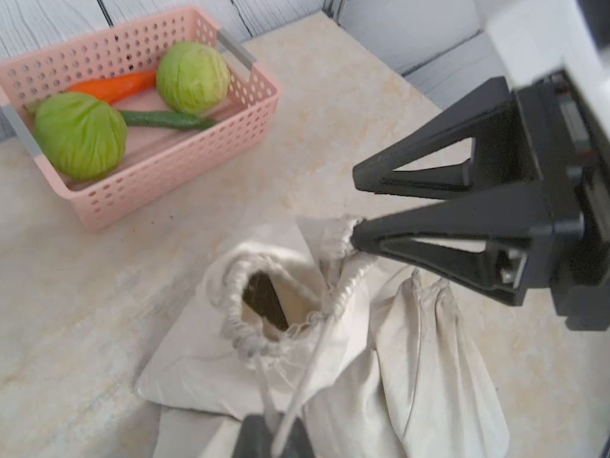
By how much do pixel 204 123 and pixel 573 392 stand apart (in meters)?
0.531

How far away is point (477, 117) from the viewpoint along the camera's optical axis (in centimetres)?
17.8

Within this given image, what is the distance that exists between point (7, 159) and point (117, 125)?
0.144 meters

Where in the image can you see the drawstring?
(319,352)

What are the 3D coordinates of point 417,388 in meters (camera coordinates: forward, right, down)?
(0.338, 0.087, 0.118)

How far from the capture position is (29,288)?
37.4 centimetres

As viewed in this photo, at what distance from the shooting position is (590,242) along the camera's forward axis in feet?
0.492

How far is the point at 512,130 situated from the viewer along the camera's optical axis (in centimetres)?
18.2

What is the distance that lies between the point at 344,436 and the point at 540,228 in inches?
9.96

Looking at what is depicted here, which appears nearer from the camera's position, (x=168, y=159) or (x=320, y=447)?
(x=320, y=447)

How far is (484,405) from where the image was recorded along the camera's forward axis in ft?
1.179

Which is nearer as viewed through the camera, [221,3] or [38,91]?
[38,91]

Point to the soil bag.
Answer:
[195,366]

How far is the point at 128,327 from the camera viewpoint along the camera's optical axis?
0.385 m

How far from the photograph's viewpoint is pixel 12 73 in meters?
0.408

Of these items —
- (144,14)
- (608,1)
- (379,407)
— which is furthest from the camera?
(144,14)

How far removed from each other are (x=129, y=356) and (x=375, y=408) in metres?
0.229

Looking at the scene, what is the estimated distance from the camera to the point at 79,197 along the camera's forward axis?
360 mm

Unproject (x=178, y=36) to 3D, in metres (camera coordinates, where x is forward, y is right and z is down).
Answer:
(0.540, -0.184, -0.261)
